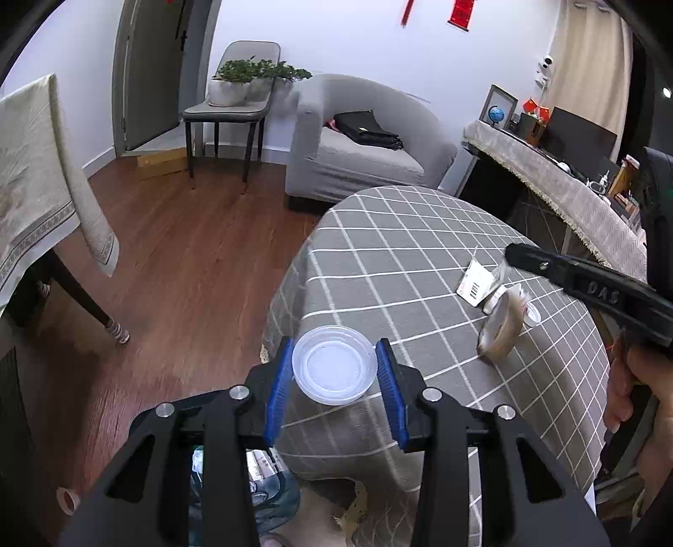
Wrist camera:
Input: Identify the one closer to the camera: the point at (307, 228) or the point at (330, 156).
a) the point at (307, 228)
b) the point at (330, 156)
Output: b
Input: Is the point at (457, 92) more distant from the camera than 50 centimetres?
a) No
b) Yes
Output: b
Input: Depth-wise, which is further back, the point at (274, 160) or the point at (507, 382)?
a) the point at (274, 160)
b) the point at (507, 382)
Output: a
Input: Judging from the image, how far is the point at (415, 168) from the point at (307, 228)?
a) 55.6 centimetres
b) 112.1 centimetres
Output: a
